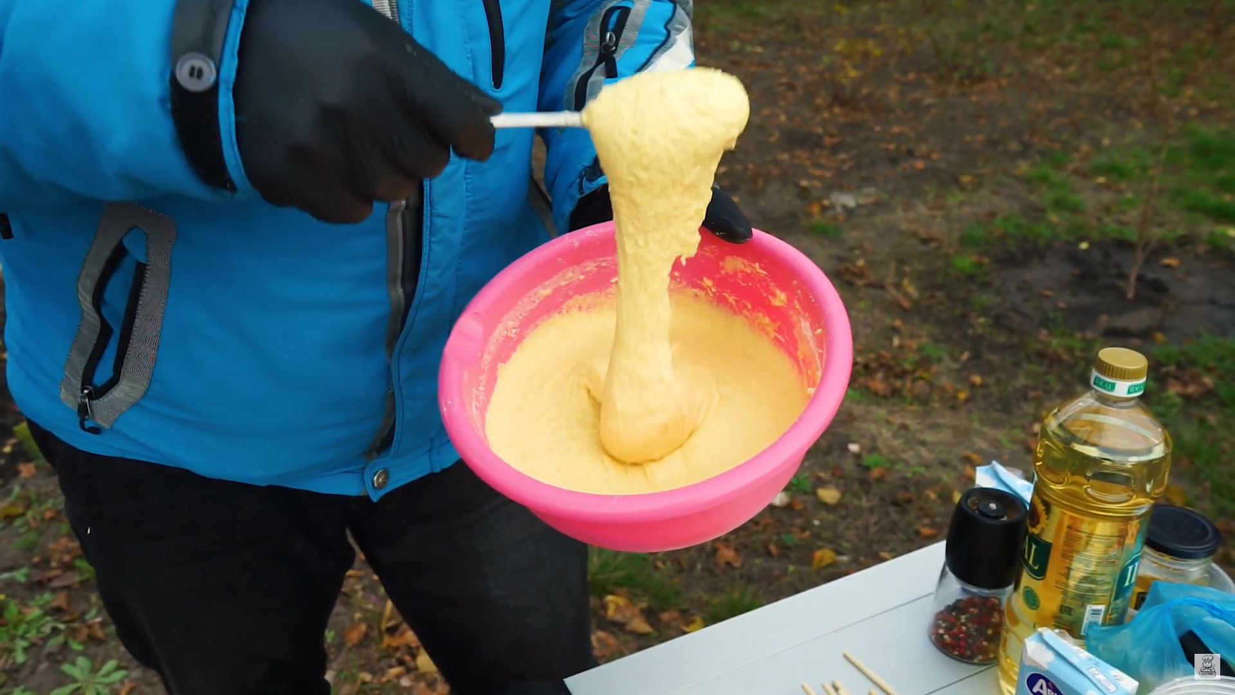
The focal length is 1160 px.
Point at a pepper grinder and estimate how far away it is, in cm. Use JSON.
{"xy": [977, 574], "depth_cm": 83.7}
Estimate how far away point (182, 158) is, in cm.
61.7
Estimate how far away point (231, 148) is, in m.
0.62
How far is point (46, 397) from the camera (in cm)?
83.9
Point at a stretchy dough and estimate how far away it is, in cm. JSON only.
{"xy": [652, 339], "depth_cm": 81.0}
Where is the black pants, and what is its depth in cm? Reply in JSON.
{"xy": [293, 567], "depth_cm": 92.2}
